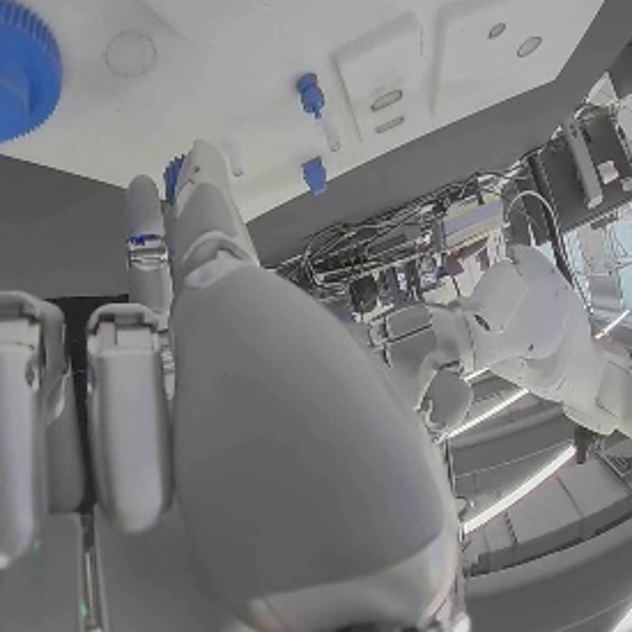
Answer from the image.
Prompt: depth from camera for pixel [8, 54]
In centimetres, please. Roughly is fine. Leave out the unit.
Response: 5

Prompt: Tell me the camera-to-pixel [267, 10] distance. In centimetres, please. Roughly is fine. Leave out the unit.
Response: 11

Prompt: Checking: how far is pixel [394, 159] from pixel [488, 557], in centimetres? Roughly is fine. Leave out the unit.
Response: 378

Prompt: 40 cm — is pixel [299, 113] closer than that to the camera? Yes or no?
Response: yes

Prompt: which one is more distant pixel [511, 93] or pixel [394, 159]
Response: pixel [394, 159]

